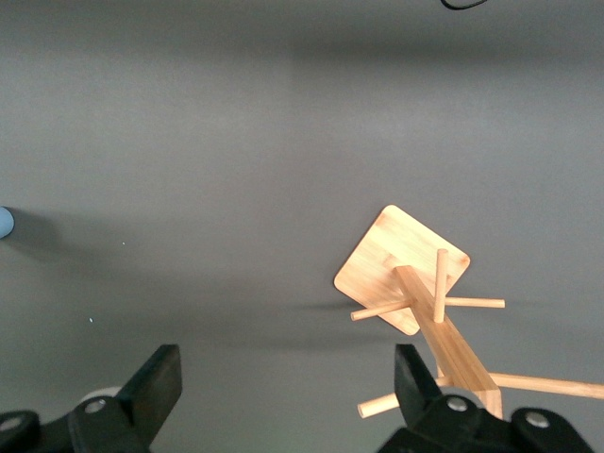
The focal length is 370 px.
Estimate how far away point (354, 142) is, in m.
0.574
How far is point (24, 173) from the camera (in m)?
0.620
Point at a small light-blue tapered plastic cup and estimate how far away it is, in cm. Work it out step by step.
Pixel: (7, 222)
Edge pixels: (7, 209), (7, 235)
Size in pixels = 235 - 209 = 26 px
Real size ≈ 4.4 cm
Distance = focal length · real size / size in pixels = 370 · 4.4 / 26 = 62.6 cm
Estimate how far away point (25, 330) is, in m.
0.659
